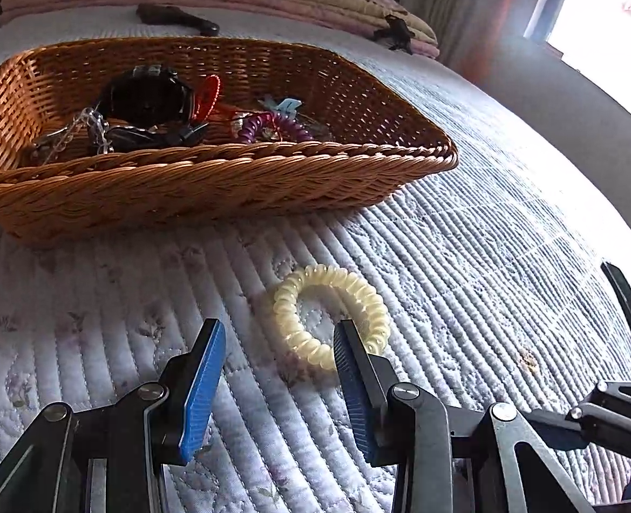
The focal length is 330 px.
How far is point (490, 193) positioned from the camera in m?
0.34

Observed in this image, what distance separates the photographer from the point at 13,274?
0.11 meters

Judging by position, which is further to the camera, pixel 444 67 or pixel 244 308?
pixel 444 67

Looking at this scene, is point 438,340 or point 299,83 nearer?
point 438,340

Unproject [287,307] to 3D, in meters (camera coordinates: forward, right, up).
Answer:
(0.142, -0.012, -0.022)

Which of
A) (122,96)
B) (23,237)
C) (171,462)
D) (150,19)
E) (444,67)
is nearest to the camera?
(171,462)

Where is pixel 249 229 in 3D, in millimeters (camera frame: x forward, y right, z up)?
(178, -36, 15)

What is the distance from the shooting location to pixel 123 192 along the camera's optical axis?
0.10 m

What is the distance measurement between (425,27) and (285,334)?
5.221ft

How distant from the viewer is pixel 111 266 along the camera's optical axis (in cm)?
13.4

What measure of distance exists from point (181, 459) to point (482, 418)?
0.250ft

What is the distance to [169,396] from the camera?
3.02 inches

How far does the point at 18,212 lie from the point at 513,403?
0.830 feet

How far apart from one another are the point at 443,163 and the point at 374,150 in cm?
5.3

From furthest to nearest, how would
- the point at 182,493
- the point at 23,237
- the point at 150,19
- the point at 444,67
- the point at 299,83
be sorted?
the point at 444,67 → the point at 150,19 → the point at 299,83 → the point at 23,237 → the point at 182,493

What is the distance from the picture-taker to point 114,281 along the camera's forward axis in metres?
0.13

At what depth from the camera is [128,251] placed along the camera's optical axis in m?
0.14

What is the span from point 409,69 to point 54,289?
36.91 inches

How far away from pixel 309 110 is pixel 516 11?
2051 millimetres

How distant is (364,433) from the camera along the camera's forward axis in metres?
0.08

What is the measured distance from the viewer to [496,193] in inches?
13.63

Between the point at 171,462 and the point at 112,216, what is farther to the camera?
the point at 112,216

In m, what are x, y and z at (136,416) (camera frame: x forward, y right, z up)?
(0.066, -0.042, -0.040)
